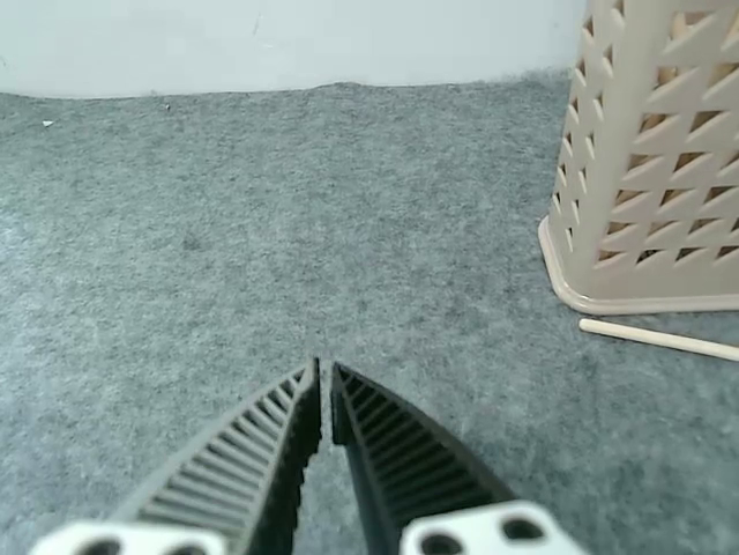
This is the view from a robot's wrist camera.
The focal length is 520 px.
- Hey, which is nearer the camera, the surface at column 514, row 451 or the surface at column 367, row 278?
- the surface at column 514, row 451
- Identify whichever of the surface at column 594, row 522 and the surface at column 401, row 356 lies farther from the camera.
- the surface at column 401, row 356
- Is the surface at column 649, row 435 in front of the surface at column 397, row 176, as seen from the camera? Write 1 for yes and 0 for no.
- 1
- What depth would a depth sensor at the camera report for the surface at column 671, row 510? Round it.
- approx. 17 centimeters
